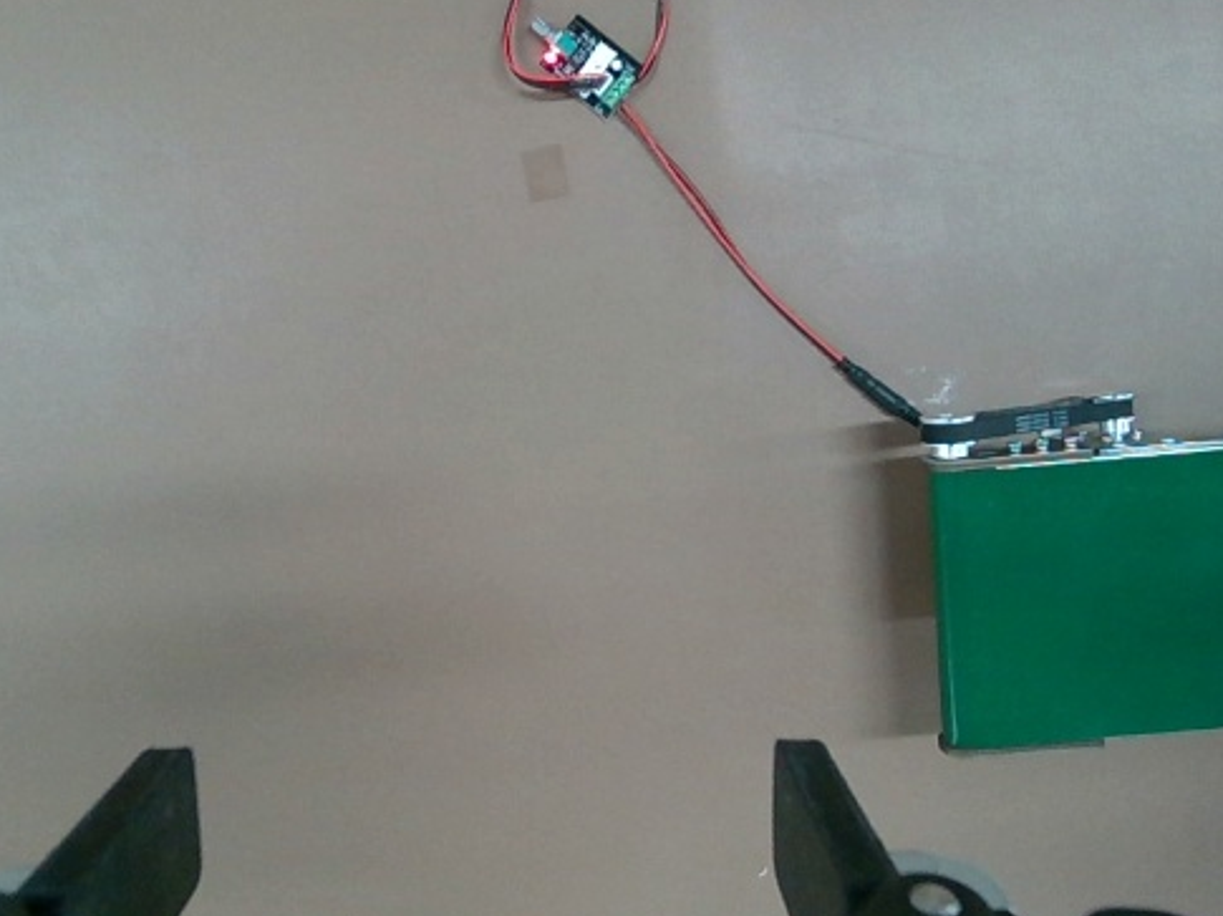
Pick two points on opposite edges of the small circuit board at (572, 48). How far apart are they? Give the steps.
Physical size ~ 6.4 cm
Edge pixels: (539, 20), (625, 94)
Apparent size = sqrt((625 - 539)**2 + (94 - 20)**2) = 113 px
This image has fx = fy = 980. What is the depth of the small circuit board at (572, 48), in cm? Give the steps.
Distance = focal length * physical size / apparent size = 980 * 6.4 / 113 = 55.5 cm
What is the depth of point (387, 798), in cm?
59.2
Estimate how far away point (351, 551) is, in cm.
57.8
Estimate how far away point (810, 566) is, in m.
0.571
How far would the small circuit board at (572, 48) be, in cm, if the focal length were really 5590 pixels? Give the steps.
Distance = focal length * physical size / apparent size = 5590 * 6.4 / 113 = 316.6 cm
